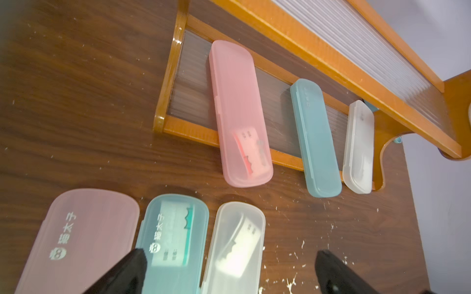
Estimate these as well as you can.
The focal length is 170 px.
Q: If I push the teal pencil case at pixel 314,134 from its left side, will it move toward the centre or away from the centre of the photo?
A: away from the centre
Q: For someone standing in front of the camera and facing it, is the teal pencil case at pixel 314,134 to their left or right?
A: left
